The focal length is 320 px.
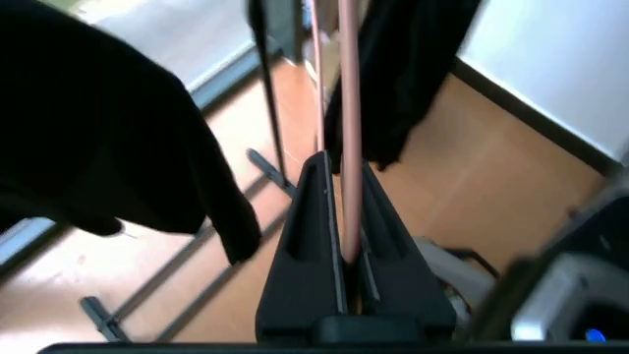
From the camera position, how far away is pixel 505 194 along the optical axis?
4.106 feet

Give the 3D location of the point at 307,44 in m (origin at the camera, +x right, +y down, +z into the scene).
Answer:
(-0.021, -0.585, 1.383)

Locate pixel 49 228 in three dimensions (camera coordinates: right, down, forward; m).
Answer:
(-0.911, 0.170, 1.101)

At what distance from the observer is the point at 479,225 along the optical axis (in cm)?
119.7

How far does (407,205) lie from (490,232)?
32.5 cm

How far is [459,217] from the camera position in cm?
120.4

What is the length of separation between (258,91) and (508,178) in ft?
3.52

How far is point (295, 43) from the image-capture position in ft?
4.29

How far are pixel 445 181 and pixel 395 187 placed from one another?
0.676 ft

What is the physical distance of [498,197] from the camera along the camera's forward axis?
1245 mm

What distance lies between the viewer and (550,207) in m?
1.24

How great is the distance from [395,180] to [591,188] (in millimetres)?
795

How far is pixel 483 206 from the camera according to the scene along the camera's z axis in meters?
1.23

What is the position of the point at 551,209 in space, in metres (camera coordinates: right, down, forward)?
(0.934, 0.118, 1.234)

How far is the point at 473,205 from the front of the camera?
4.024ft

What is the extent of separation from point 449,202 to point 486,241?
18.9cm

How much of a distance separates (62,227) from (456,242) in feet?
4.67

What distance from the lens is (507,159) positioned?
1.31 m
